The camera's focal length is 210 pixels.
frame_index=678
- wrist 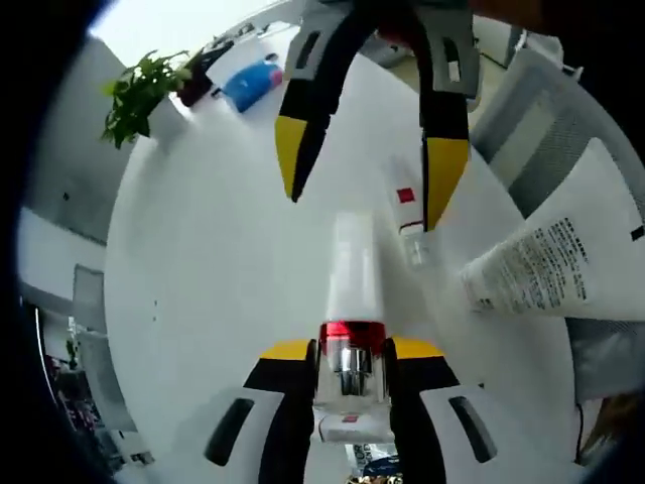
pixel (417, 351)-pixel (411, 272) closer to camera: pixel (417, 351)
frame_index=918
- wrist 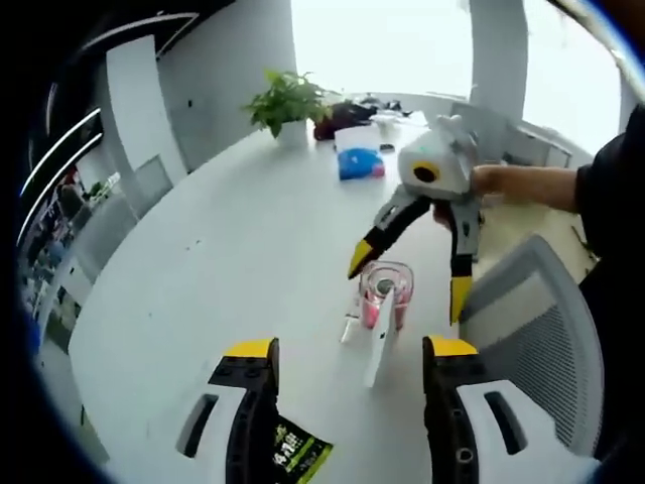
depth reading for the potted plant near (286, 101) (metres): 0.65
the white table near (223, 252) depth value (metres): 0.42
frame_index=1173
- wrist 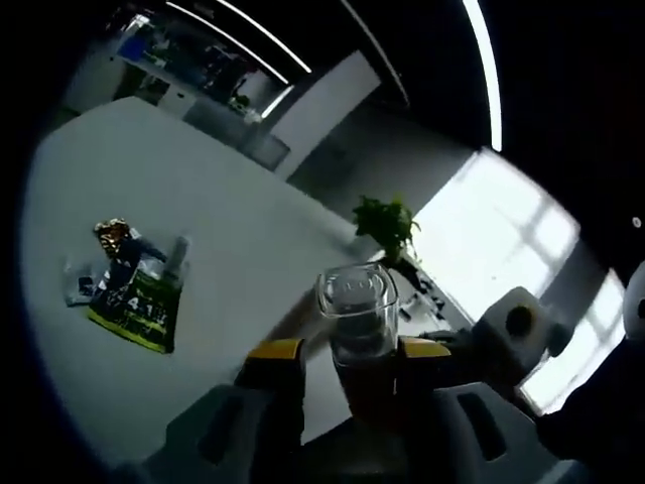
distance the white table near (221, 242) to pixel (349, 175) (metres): 2.74
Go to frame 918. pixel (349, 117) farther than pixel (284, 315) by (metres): 0.63
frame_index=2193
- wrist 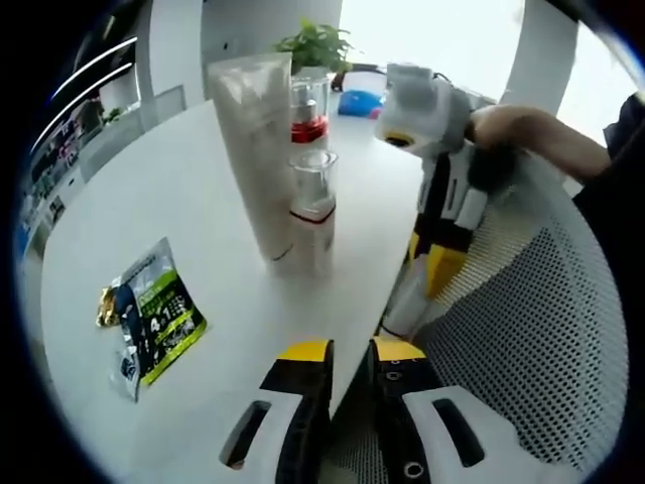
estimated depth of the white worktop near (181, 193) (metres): 0.27
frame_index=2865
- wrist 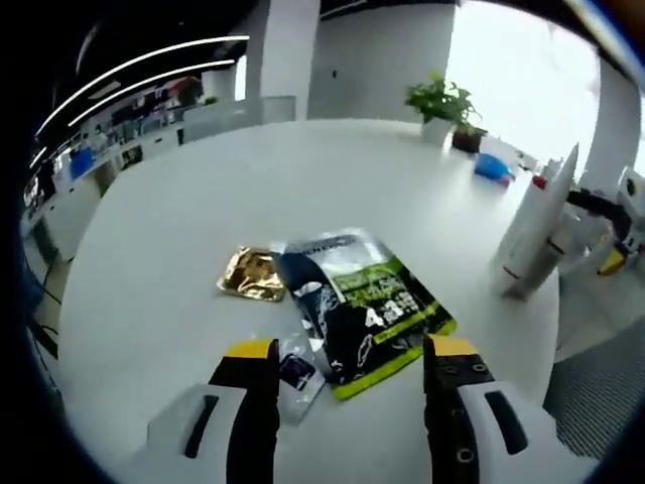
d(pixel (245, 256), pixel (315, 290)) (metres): 0.09
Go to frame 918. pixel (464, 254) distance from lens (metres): 0.18
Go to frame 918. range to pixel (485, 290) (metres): 0.26
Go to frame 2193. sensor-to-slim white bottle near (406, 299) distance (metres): 0.19
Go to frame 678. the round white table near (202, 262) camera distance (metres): 0.27
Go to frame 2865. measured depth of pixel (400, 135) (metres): 0.82
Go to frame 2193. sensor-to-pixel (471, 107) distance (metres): 0.12
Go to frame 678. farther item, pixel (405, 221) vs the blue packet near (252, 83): blue packet near (252, 83)
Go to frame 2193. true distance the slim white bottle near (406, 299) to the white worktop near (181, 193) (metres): 0.37
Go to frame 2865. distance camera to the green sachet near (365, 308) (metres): 0.17
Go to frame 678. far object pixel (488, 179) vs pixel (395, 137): pixel (395, 137)
